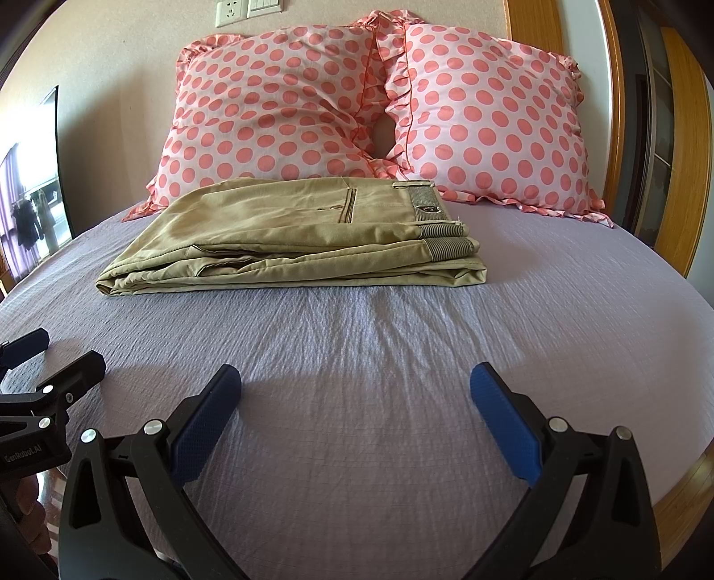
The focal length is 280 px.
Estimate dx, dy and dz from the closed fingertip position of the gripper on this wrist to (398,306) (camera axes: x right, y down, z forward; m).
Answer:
(0.023, -0.027, 0.030)

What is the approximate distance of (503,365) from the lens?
0.117m

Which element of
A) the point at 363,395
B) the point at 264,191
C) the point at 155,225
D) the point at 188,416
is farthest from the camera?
the point at 264,191

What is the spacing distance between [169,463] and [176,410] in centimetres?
2.2

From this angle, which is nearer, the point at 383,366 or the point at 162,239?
the point at 383,366

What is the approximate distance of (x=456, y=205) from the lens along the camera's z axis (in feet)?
1.152

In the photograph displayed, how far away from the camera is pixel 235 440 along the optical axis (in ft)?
0.284

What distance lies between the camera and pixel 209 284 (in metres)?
0.168

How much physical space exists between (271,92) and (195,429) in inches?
20.00

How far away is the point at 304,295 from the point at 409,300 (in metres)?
0.065

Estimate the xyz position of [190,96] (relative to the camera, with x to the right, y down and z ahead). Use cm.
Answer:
(-33.0, -38.6, 36.9)

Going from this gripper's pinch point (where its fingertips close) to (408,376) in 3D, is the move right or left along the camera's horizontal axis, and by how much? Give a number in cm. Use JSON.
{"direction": "right", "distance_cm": 2.2}

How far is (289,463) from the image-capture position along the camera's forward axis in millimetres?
81

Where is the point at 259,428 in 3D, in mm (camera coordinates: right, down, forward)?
(-38, 54, 93)

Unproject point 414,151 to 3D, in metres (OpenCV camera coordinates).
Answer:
(0.092, -0.218, 0.389)

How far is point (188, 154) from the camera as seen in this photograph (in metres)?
0.365

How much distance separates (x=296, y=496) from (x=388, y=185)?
0.324 metres

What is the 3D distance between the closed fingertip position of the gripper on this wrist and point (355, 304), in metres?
0.042

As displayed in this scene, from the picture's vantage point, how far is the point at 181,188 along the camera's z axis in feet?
1.231

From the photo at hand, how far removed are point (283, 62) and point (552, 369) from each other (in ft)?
1.858

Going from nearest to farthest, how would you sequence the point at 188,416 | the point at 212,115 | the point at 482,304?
1. the point at 188,416
2. the point at 482,304
3. the point at 212,115

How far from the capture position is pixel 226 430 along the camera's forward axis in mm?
90

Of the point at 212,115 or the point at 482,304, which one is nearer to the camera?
the point at 482,304

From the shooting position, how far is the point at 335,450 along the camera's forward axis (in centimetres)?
8.7

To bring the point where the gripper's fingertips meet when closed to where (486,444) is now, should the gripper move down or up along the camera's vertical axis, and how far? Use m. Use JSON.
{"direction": "down", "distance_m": 0.023}

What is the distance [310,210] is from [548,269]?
23.2cm

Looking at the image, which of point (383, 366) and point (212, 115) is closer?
point (383, 366)
